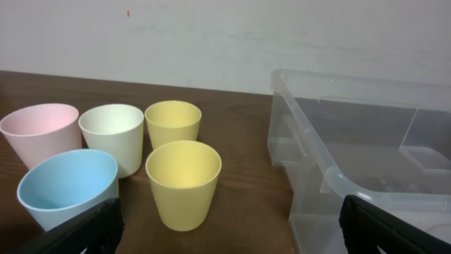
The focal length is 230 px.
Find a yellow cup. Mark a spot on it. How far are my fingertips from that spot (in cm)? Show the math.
Where the fingertips would meet: pixel (224, 208), depth ≈ 9.5 cm
Yellow cup: pixel (184, 162), depth ≈ 27.2 cm
Ahead = object depth - fingertip depth = 27.2 - 9.5 = 17.7 cm
Right of the fingertips ≈ -5.0 cm
Down from the fingertips ≈ 0.8 cm
Straight-line distance = √(ahead² + right² + down²) = √(17.7² + (-5.0)² + 0.8²) = 18.4 cm
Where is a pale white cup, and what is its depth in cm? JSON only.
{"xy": [110, 123], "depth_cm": 32.4}
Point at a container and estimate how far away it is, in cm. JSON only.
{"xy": [359, 137], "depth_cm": 44.6}
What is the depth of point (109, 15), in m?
0.509
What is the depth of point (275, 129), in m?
0.361
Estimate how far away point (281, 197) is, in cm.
32.1
